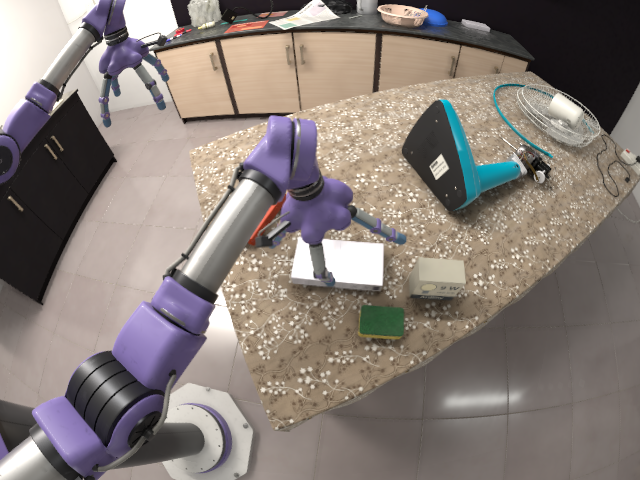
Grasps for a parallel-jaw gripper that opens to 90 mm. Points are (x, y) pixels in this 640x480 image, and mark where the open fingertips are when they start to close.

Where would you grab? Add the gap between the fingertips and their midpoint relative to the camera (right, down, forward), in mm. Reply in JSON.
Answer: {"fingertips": [[362, 342], [365, 304]], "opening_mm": 89, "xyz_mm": [96, 181, 629]}

